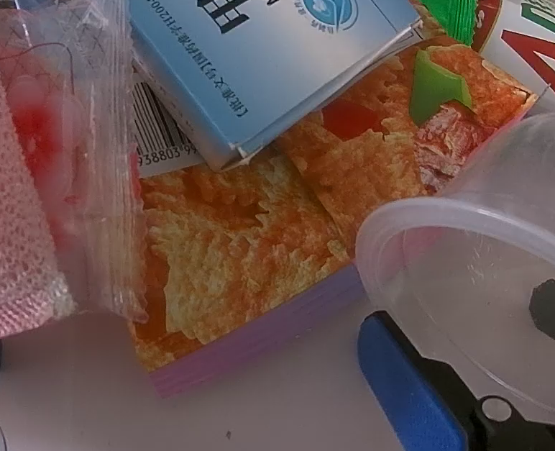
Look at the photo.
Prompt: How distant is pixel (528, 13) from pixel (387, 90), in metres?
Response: The actual distance between pixel (387, 90) and pixel (528, 13) is close to 0.088 meters.

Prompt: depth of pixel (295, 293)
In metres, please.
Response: The estimated depth of pixel (295, 293) from the camera is 0.112 meters.

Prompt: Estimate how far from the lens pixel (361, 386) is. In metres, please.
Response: Pixel (361, 386) appears at a camera distance of 0.121 meters.

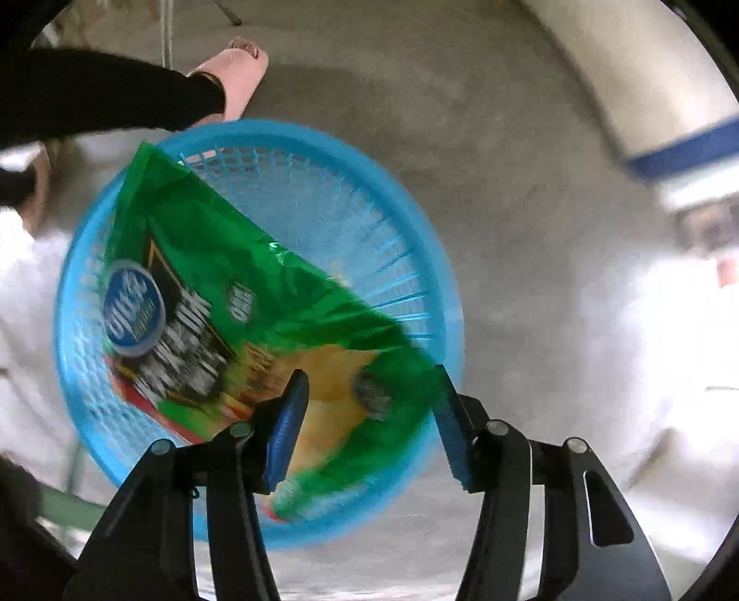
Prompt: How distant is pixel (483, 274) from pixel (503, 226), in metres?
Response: The actual distance between pixel (503, 226) and pixel (483, 274) is close to 0.089 meters.

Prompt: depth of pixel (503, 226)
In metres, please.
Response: The estimated depth of pixel (503, 226) from the camera is 0.387 meters.

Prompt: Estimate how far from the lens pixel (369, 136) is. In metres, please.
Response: Pixel (369, 136) appears at a camera distance of 0.363 meters.

